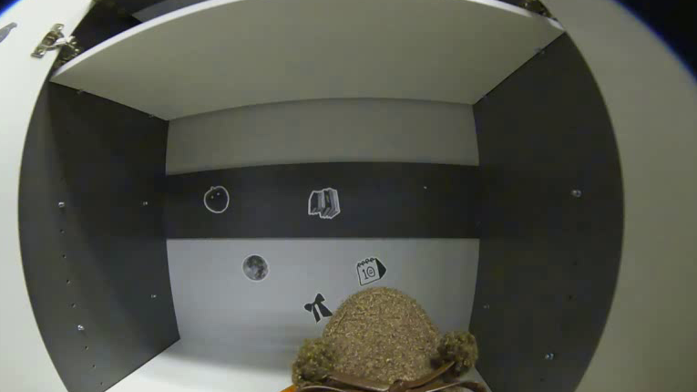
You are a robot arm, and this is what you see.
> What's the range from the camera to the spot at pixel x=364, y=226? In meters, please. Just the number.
0.402
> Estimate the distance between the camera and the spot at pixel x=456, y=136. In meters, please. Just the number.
0.411
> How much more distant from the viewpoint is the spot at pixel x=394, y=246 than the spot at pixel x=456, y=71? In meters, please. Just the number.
0.086
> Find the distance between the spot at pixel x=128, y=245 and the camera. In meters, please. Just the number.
0.310
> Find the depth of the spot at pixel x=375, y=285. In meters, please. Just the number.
0.394
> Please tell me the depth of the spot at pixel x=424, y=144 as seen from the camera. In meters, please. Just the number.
0.411
